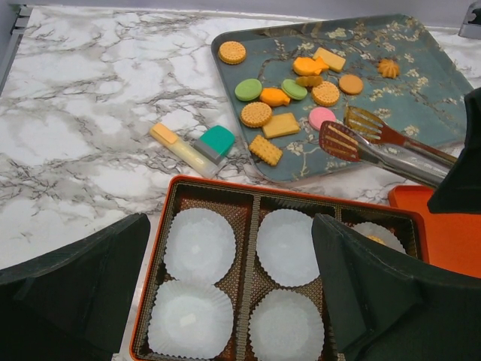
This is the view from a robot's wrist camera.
Question: If a hand at the photo's centre retreats from the round orange cookie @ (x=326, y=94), does it go left or right?
Answer: left

Question: Would a person facing the camera need to reach to their right to get the round orange cookie?
Answer: no

